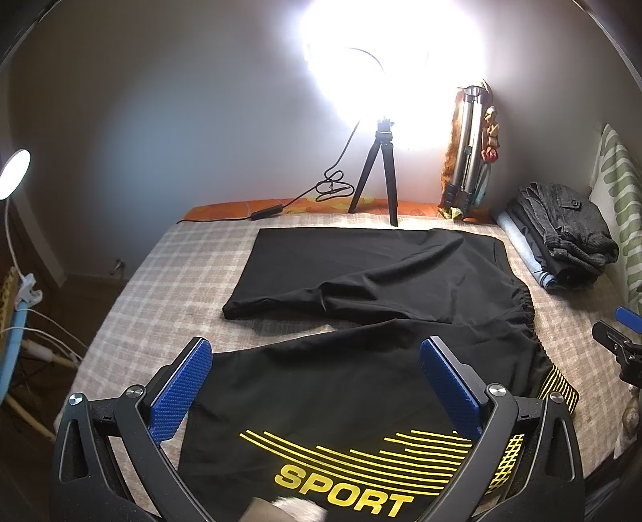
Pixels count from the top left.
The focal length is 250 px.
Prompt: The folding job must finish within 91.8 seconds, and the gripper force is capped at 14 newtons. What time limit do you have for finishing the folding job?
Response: I have to finish within 91.8 seconds.

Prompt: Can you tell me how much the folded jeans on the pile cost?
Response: I can't tell their price.

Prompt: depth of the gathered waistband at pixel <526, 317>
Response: 238 millimetres.

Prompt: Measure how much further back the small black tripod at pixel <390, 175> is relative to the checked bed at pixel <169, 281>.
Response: 64 millimetres.

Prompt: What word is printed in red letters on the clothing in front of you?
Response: The letters are yellow, not red, and they spell SPORT.

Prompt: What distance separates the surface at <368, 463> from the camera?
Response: 164 millimetres.

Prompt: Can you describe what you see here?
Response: Black pants are spread out on a checked bed in front of my gripper, with a bright light, tripods and a pile of folded clothes behind them.

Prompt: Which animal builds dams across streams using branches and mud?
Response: The beaver.

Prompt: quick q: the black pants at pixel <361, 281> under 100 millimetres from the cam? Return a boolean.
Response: False

